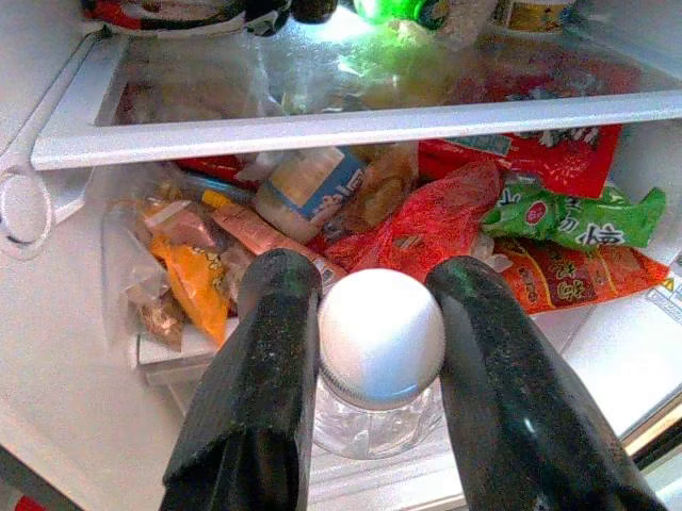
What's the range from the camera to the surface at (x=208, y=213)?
453 mm
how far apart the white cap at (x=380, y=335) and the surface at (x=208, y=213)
403 mm
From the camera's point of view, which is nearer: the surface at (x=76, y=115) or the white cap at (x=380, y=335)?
the white cap at (x=380, y=335)
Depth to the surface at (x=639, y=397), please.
551 mm
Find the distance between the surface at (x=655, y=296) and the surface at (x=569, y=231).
152 mm
